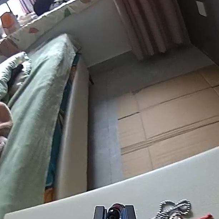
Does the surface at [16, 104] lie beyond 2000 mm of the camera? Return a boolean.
False
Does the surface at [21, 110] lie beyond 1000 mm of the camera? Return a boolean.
False
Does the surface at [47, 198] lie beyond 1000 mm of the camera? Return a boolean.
False
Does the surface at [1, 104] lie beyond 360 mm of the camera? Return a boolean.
True
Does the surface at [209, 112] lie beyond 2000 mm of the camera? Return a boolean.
False
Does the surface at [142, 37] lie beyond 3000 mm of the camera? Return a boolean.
False
